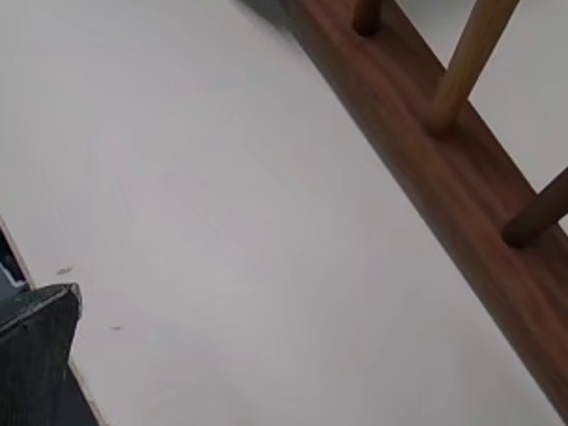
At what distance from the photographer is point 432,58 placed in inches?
8.94

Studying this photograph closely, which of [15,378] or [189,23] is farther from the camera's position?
[189,23]

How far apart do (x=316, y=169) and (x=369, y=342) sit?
5.7cm

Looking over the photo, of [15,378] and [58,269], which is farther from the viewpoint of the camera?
[58,269]

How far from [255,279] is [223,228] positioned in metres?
0.019

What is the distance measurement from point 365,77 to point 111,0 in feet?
0.322

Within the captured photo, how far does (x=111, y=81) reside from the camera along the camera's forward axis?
24.8 cm

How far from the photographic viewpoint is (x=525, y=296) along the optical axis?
20.1cm

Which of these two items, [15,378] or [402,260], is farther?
[402,260]

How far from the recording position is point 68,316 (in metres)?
0.101

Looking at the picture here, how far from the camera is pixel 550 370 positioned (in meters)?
0.199

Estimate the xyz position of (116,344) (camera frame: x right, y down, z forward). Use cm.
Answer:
(-4.9, 3.9, 21.6)

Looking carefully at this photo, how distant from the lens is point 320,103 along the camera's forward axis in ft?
0.801

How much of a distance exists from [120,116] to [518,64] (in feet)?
0.436

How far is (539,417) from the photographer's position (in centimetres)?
20.7

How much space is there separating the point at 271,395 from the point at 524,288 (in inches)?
2.98

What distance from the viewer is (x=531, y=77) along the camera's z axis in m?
0.247

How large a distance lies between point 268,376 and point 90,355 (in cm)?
5.3

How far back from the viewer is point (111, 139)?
24.0 centimetres

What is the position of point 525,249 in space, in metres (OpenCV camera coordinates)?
(0.066, 0.010, 0.205)

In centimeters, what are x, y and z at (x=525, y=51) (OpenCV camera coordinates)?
(8.1, -5.4, 25.1)
